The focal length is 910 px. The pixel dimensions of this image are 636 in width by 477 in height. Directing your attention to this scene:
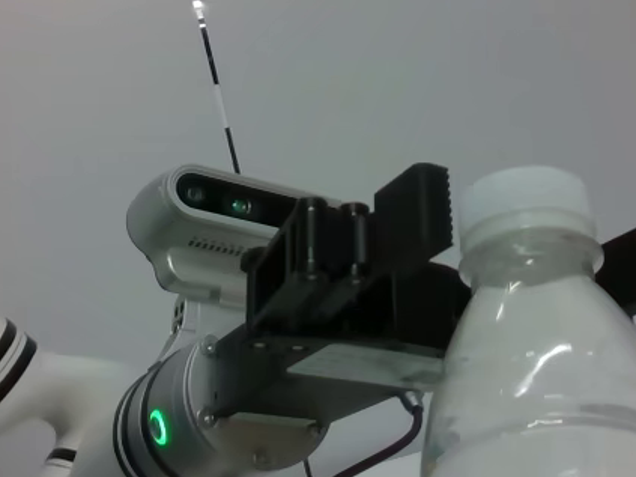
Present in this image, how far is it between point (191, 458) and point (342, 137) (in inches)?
18.66

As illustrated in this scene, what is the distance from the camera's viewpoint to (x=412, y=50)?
781mm

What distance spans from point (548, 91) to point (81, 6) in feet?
1.31

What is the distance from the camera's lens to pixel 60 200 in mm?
762

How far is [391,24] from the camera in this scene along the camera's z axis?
778 mm

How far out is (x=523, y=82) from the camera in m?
0.79

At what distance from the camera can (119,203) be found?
767 millimetres

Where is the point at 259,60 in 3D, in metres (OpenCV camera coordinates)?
(-0.049, -0.150, 0.769)

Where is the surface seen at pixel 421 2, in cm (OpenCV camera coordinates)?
(8.9, -20.2, 77.9)

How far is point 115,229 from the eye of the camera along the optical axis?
768 millimetres

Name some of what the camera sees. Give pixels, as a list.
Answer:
- bottle [566, 446]

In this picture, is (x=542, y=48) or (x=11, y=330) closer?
(x=11, y=330)

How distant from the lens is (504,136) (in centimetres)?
79.4

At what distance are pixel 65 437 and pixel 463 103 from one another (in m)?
0.47

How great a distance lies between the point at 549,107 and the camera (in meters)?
0.80

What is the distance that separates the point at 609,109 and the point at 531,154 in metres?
0.08

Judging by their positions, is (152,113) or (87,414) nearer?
(87,414)

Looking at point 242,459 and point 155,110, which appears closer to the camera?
point 242,459
